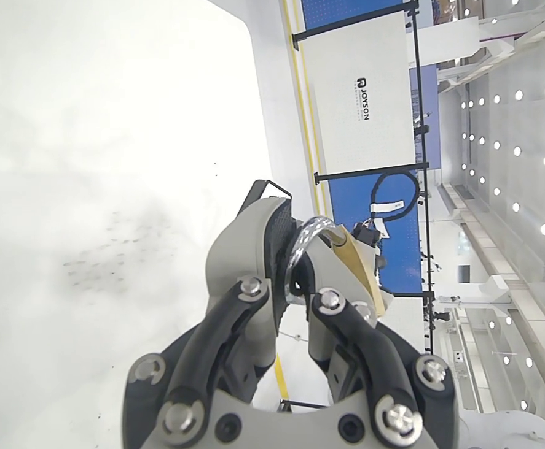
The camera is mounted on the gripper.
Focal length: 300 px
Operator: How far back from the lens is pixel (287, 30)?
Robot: 270.6 cm
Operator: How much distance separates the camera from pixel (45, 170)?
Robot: 26.6 cm
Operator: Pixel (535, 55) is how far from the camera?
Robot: 443.8 cm
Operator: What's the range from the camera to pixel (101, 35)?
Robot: 31.5 cm
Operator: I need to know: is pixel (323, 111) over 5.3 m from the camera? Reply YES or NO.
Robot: NO
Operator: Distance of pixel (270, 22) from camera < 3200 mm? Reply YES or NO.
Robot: YES
